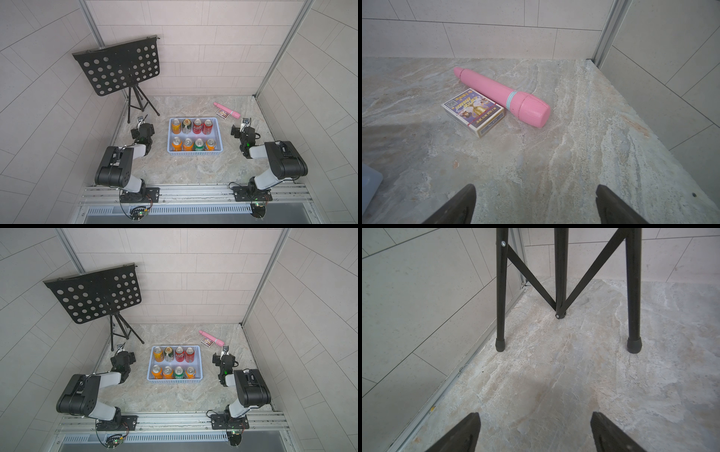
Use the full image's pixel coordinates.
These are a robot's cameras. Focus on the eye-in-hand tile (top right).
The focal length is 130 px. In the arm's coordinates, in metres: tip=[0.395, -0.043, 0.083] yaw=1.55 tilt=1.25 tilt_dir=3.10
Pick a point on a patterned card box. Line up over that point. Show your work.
Patterned card box: pixel (474, 111)
Where the gripper would land: (532, 211)
Offset right in the picture ≈ -0.102 m
Offset up in the picture ≈ 0.124 m
Picture right, in the arm's axes = (cos(yaw), sin(yaw)) = (cos(1.55), sin(1.55)) = (0.021, 1.000)
Picture up, in the arm's axes = (-sin(yaw), cos(yaw)) = (-1.000, 0.021)
Move = offset right · picture right + offset up · picture up = -0.102 · (0.021, 1.000) + 0.124 · (-1.000, 0.021) = (-0.126, -0.099) m
Target = tip + move = (0.395, -0.043) + (-0.126, -0.099) = (0.269, -0.142) m
Distance to move = √((-0.126)² + (-0.099)²) = 0.160 m
Lined up before the move (within 0.02 m)? 0.160 ≥ 0.02, so no
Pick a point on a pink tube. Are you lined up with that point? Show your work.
Pink tube: pixel (501, 95)
Where the gripper would land: (532, 211)
Offset right in the picture ≈ -0.060 m
Offset up in the picture ≈ 0.151 m
Picture right, in the arm's axes = (cos(yaw), sin(yaw)) = (cos(1.55), sin(1.55)) = (0.021, 1.000)
Picture up, in the arm's axes = (-sin(yaw), cos(yaw)) = (-1.000, 0.021)
Move = offset right · picture right + offset up · picture up = -0.060 · (0.021, 1.000) + 0.151 · (-1.000, 0.021) = (-0.152, -0.057) m
Target = tip + move = (0.395, -0.043) + (-0.152, -0.057) = (0.243, -0.100) m
Distance to move = √((-0.152)² + (-0.057)²) = 0.162 m
Lined up (within 0.02 m)? 0.162 ≥ 0.02, so no
